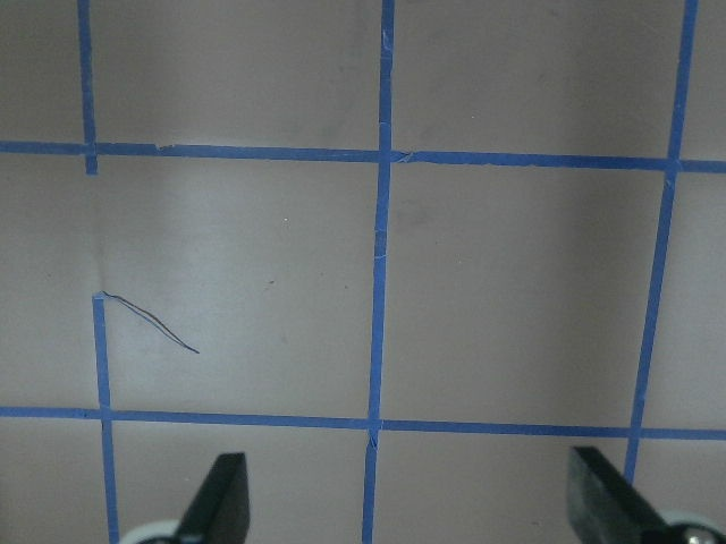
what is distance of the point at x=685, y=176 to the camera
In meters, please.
approx. 0.435 m

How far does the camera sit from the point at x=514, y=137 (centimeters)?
approx. 43.1 cm

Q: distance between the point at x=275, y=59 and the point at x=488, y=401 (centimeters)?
approx. 34.7 cm

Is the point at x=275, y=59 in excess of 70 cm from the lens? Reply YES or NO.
NO

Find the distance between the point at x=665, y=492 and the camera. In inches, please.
approx. 19.2 in

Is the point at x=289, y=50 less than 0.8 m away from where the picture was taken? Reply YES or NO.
YES

